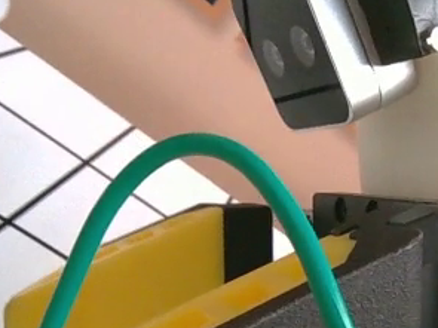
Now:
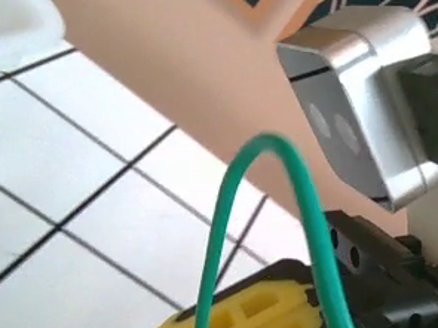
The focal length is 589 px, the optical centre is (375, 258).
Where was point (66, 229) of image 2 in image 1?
[16, 223]
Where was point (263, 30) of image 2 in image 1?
[223, 27]
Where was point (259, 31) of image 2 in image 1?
[219, 29]
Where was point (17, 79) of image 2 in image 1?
out of view
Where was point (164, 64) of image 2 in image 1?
[121, 65]
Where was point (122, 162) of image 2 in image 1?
[78, 159]
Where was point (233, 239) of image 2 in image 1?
hidden
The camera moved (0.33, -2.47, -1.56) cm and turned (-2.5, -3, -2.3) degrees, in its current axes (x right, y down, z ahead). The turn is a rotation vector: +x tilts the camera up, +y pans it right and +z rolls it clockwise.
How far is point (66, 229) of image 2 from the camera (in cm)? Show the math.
Same point in image 1: (16, 223)
Lens distortion: too large to triangulate
Depth ≈ 35.9 cm
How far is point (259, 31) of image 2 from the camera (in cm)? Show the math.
Same point in image 1: (219, 29)
Lens distortion: small
Without the rotation = (219, 29) rotated by (2.5, 3, 2.3) degrees = (259, -4)
Shift in y = -4 - 31 = -35 px
Pixels from centre = -4 - 258 = -262 px
Depth = (focal length × move down - pixels from centre × move ahead) / shift = (589 × (-2.47) - (-262) × (-1.56)) / (-35) = (-1454.83 - 408.72) / (-35) = -1863.55 / (-35) = 53.2 cm
